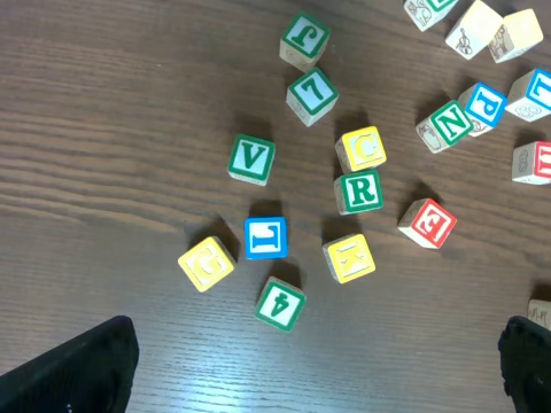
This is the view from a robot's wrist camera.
Could you estimate how far the cube at (310, 92) is from the fingertips of the gripper? Tell me briefly. The gap between the jaw tips and the cube at (310, 92) is about 230 mm.
